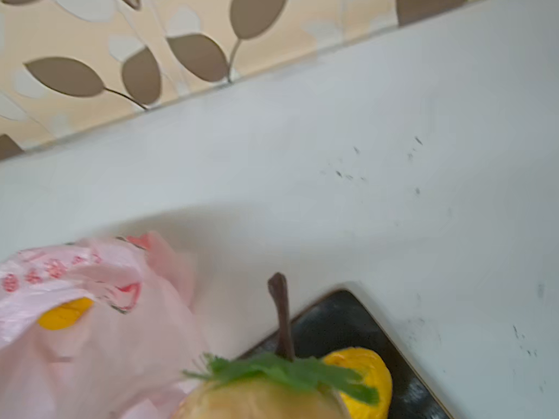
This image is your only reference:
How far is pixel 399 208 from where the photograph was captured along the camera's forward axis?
404mm

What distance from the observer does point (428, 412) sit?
0.285 m

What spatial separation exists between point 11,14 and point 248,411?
0.651 m

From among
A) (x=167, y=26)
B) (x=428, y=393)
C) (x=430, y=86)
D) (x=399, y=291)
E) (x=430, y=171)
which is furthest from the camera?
(x=167, y=26)

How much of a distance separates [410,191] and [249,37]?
33.9cm

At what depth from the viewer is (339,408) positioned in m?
0.076

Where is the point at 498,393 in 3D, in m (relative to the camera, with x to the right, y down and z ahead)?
(0.176, 0.140, 0.294)

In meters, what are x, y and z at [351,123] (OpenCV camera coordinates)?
(0.091, -0.101, 0.486)

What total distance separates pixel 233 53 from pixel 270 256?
1.114 ft

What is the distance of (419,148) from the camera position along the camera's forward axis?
43.8cm

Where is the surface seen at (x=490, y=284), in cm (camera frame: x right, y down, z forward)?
(19.2, 6.6, 34.0)

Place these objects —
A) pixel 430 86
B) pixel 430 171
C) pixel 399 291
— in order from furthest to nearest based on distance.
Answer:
pixel 430 86, pixel 430 171, pixel 399 291

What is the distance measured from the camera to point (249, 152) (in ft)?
1.673

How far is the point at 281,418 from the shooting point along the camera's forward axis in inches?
2.67

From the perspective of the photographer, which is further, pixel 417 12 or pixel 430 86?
pixel 417 12

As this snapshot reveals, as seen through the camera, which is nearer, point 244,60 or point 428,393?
point 428,393

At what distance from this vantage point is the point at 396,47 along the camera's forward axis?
1.768 feet

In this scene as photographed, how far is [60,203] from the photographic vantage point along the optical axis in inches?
22.31

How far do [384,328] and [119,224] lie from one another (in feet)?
1.235

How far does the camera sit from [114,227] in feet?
1.664

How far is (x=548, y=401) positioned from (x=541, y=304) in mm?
75

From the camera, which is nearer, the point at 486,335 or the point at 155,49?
the point at 486,335

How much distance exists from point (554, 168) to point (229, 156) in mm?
369
